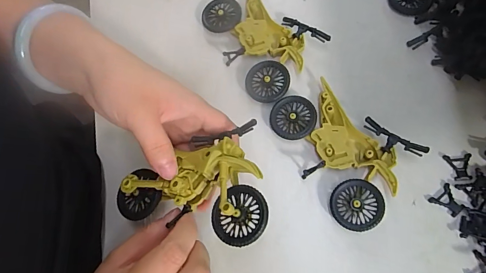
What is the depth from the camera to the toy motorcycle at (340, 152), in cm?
26.0
